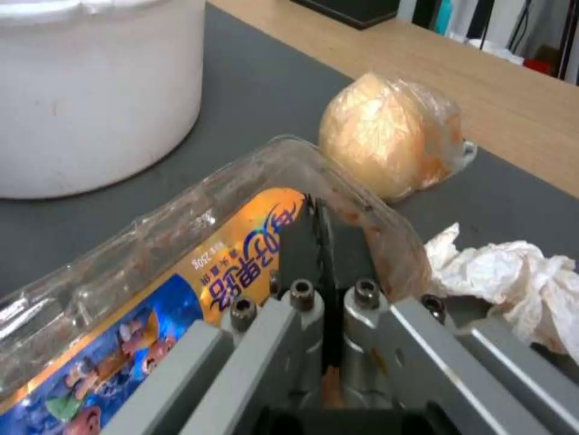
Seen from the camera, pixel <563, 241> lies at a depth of 209 millimeters.
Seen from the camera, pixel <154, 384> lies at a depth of 63 millimeters.
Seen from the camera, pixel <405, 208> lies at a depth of 216 millimeters.
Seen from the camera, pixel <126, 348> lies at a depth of 109 millimeters.
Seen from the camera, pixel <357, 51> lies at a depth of 421 millimeters.
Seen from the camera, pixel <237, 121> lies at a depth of 276 millimeters.
